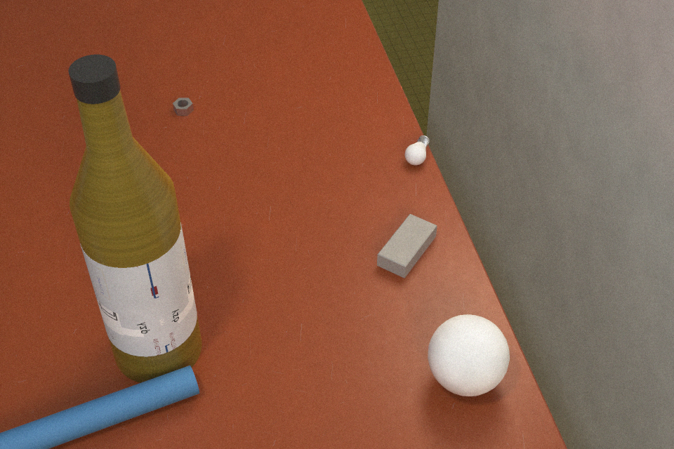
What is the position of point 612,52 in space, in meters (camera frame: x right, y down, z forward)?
(0.291, -0.181, 0.983)

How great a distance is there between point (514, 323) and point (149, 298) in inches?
33.39

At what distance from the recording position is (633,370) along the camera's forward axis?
1061mm

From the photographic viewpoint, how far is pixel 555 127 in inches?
45.65

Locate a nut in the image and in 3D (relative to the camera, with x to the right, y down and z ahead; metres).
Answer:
[183,106], at (-0.169, -0.129, 1.025)

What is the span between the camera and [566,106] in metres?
1.12

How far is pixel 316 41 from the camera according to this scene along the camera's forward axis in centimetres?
112.6

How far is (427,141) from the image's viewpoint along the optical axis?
3.214ft

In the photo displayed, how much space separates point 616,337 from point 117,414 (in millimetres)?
610

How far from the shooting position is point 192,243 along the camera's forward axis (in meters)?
0.90

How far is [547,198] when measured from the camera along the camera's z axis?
1.23m

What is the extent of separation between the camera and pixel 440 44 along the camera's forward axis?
1569 millimetres

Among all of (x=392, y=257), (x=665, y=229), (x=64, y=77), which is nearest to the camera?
(x=392, y=257)

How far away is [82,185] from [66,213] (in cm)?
29.4

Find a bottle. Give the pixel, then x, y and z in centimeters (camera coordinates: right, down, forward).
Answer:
(130, 234), at (-14.5, 0.7, 65.5)

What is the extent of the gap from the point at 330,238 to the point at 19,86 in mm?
429

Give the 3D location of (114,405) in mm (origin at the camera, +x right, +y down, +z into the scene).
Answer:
(-178, 145, 744)

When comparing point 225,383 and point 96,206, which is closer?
point 96,206

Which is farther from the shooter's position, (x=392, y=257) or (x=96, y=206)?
(x=392, y=257)
